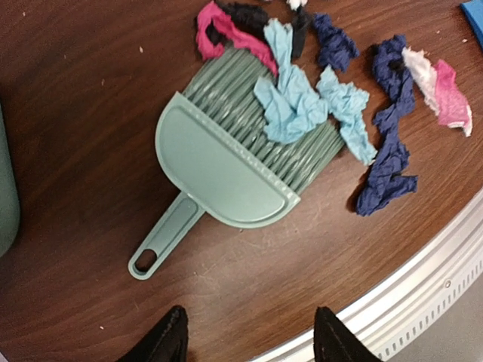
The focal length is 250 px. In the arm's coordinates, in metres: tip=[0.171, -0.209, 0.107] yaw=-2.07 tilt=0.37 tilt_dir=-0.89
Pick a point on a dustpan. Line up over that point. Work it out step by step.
Dustpan: at (240, 177)
Where the gripper would land: (231, 245)
Offset right in the image ≈ 0.006 m
Offset up in the image ≈ 0.053 m
Image right, in the arm's axes = (cos(yaw), sin(yaw)) = (cos(-2.07), sin(-2.07)) = (-0.479, -0.878)
Image up, in the arm's axes = (-sin(yaw), cos(yaw)) = (0.878, -0.479)
Move = offset right × image right + offset up × image up = 0.006 × (-0.479, -0.878) + 0.053 × (0.878, -0.479) = (0.044, -0.031) m
Target = tip + move = (0.171, -0.209) + (0.044, -0.031) = (0.215, -0.240) m
Length of the move = √(0.044² + (-0.031)²) = 0.054 m
Lined up before the move (within 0.02 m)? 0.054 ≥ 0.02, so no
